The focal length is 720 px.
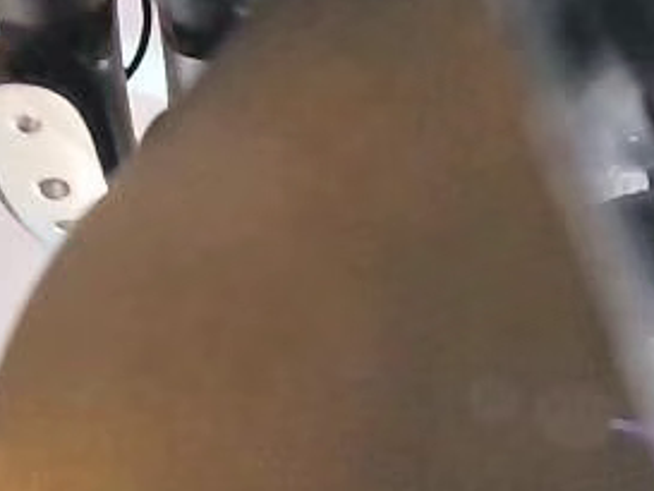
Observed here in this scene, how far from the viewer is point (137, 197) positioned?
7.1 centimetres

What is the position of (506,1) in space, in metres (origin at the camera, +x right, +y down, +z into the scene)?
(0.013, -0.018, 0.057)

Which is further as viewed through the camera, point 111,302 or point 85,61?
point 85,61

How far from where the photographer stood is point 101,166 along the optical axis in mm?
141

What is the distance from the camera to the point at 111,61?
132 millimetres

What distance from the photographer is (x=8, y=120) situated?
134mm

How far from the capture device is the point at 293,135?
0.204 feet

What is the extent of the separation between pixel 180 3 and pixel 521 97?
0.07 meters

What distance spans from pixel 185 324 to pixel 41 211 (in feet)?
0.33

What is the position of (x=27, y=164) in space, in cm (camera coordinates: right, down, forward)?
(-5.8, -1.6, 14.0)

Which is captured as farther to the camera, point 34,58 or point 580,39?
point 34,58

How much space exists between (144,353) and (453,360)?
2.7 centimetres

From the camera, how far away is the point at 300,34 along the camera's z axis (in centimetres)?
6.6

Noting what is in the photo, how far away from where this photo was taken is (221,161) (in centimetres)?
6.5

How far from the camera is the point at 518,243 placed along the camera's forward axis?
0.169ft

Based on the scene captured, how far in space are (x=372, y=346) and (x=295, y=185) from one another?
15mm

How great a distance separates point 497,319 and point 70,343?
4.0 centimetres

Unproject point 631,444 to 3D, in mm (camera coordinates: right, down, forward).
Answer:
(19, 12, 45)

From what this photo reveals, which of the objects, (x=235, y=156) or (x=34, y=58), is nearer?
(x=235, y=156)

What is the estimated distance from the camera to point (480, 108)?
0.182 feet

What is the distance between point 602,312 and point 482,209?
0.036ft
